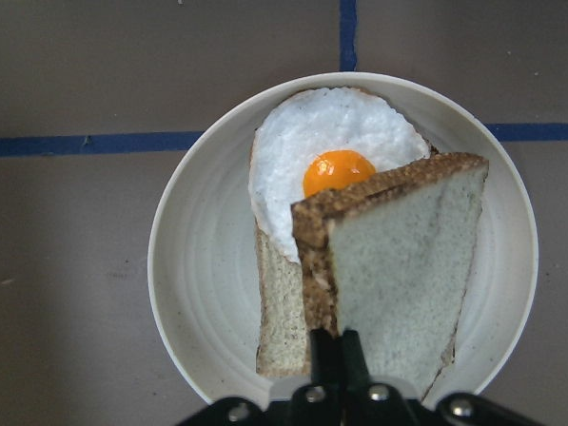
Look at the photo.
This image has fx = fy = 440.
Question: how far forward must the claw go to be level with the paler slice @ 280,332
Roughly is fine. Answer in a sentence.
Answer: The fingertips would come level with the paler slice @ 280,332 after a forward move of 72 mm.

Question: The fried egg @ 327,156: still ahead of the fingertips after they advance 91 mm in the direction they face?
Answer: No.

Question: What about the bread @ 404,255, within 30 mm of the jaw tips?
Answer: No.

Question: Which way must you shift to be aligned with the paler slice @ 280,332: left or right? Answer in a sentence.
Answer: In this image, the paler slice @ 280,332 sits on the gripper's left.

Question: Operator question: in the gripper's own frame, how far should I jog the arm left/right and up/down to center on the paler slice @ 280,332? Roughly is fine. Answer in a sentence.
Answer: In the gripper's own frame, pointing the fingers straight at the paler slice @ 280,332 calls for a shift of 23 mm left and 22 mm down.

